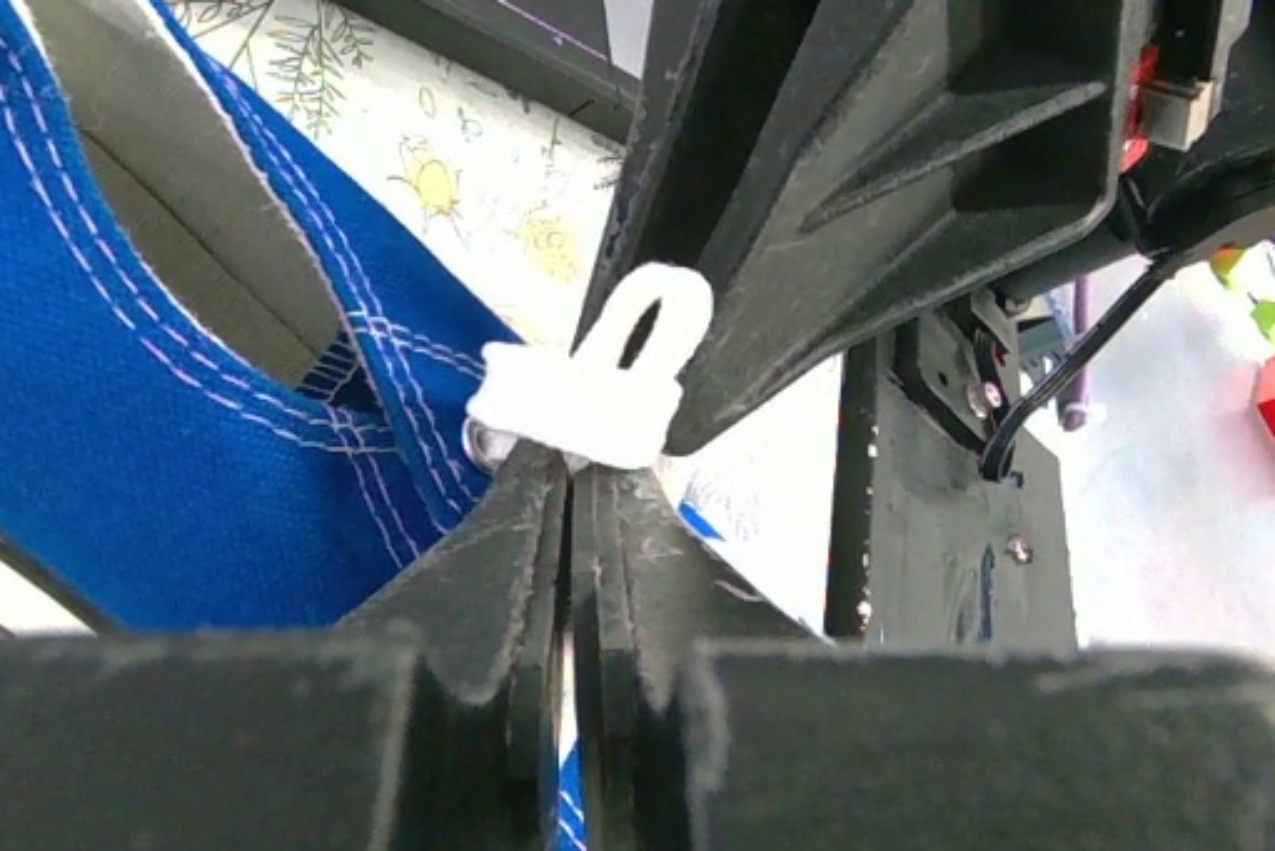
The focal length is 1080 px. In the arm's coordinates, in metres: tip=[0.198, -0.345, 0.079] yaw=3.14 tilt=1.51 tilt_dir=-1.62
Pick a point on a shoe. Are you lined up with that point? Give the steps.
Shoe: at (38, 308)
Where the gripper would land if it went straight down: (583, 453)
Error right in the image ≈ -0.069 m
Error up in the image ≈ -0.001 m
Image right, in the arm's axes = (cos(yaw), sin(yaw)) = (cos(3.14), sin(3.14)) = (-1.000, 0.002)
Image up, in the arm's axes = (-sin(yaw), cos(yaw)) = (-0.002, -1.000)
Move = error right × image right + error up × image up = -0.069 × (-1.000, 0.002) + (-0.001) × (-0.002, -1.000) = (0.069, 0.001) m
Target = tip + move = (0.198, -0.345) + (0.069, 0.001) = (0.267, -0.344) m
Length of the move = √(0.069² + 0.001²) = 0.069 m
Lined up (within 0.02 m)? 0.069 ≥ 0.02, so no
